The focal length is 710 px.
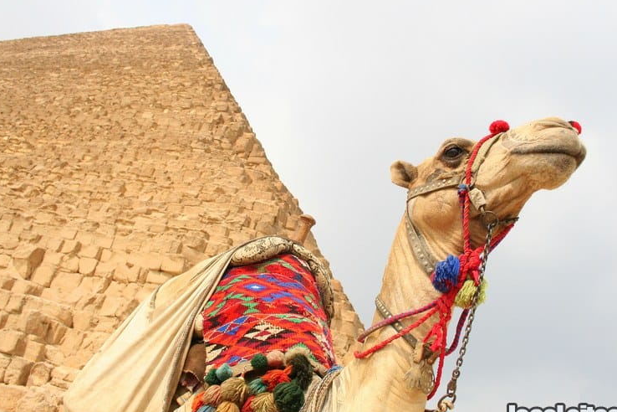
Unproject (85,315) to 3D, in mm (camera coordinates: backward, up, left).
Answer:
(-7221, -1103, 2254)

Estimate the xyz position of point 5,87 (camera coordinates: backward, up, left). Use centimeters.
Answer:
(-2307, 385, 986)

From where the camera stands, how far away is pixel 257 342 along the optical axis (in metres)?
2.48

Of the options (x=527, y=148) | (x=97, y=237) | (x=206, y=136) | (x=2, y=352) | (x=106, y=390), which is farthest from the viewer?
(x=206, y=136)

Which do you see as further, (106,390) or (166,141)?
(166,141)

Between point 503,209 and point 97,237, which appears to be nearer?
point 503,209

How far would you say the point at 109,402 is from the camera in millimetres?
2515

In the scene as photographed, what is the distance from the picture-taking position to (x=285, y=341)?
2.48m

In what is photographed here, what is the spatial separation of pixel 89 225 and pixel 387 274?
831 cm

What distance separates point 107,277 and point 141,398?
230 inches

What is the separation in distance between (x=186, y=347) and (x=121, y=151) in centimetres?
1276

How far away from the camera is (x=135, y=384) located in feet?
8.26

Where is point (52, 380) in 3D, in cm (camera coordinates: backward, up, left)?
(-604, -147, 216)

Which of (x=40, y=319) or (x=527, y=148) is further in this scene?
(x=40, y=319)

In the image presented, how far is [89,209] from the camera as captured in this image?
38.5 ft

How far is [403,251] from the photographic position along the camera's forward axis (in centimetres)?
205

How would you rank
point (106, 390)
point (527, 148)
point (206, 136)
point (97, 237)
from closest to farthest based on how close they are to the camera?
1. point (527, 148)
2. point (106, 390)
3. point (97, 237)
4. point (206, 136)

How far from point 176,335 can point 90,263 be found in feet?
19.8

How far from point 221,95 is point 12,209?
7.77 m

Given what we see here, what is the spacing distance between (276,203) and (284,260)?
7731mm

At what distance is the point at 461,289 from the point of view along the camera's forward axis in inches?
72.9

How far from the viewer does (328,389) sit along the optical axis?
2097 millimetres

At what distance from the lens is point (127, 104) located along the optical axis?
1867 centimetres
